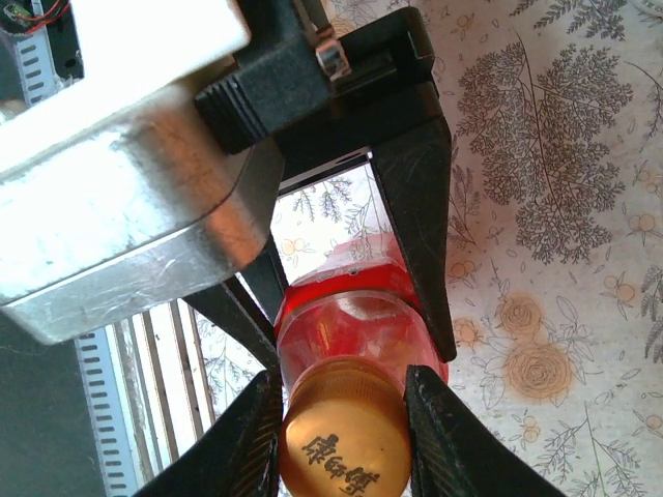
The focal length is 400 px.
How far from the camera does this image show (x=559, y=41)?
0.869 ft

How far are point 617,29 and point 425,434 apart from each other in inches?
11.91

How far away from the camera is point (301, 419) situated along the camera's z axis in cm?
6.7

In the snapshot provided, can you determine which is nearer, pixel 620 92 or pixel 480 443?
pixel 480 443

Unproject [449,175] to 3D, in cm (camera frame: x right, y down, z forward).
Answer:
(2.9, -2.0, 10.2)

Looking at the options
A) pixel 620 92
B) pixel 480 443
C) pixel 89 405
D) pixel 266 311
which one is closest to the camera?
pixel 480 443

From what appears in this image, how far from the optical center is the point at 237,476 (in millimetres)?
62

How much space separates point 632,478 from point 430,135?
31.1cm

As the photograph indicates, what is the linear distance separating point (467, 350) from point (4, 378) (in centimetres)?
44.3

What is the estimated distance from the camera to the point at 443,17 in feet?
0.922

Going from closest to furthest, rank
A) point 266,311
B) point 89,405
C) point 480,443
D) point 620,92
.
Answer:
point 480,443, point 266,311, point 620,92, point 89,405

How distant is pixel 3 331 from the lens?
15.49 inches

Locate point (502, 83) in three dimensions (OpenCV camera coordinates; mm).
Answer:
(117, -116, 275)

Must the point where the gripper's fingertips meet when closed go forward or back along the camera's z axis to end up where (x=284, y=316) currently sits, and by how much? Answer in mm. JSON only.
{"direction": "forward", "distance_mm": 38}

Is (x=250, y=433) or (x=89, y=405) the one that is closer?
(x=250, y=433)

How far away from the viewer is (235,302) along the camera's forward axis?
123 mm

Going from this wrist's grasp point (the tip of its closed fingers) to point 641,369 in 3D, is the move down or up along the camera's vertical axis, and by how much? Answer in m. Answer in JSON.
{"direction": "down", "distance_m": 0.046}

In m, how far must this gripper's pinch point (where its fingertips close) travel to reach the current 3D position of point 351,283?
0.043

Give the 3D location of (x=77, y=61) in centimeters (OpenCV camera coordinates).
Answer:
(-21.8, -16.3, 34.0)

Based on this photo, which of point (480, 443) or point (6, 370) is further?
point (6, 370)

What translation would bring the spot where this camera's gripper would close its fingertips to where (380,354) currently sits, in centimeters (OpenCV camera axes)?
(1.1, -0.4, 1.6)

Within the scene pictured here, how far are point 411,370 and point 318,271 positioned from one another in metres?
0.067

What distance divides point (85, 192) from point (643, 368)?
0.334 metres

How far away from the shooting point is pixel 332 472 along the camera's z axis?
7.7cm

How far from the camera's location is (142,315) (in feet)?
1.166

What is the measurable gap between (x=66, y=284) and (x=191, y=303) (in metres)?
0.072

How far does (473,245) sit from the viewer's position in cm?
28.7
